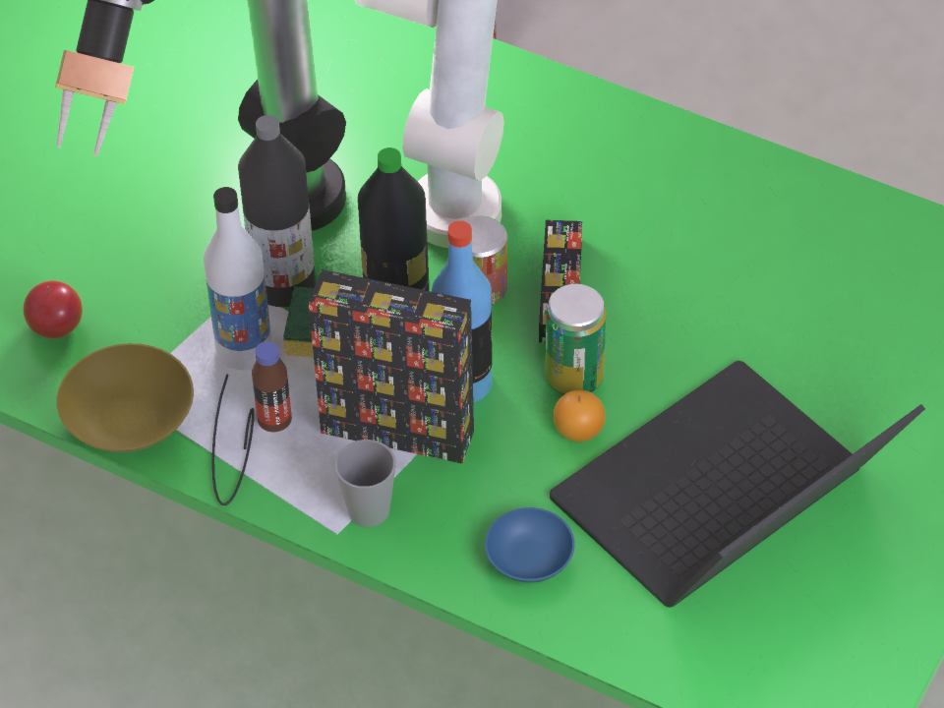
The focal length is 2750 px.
<question>Estimate depth: pixel (133,364). Roughly is fine.</question>
<answer>Looks like 3.6 meters.</answer>
<question>Pixel (90,619) vs the cup at (366,480), which is nearer the lens?</question>
<answer>The cup at (366,480) is the nearer one.</answer>
<question>what is distance between the cup at (366,480) and pixel (128,253)
Roughly is fine.</question>
<answer>Around 0.5 meters.</answer>
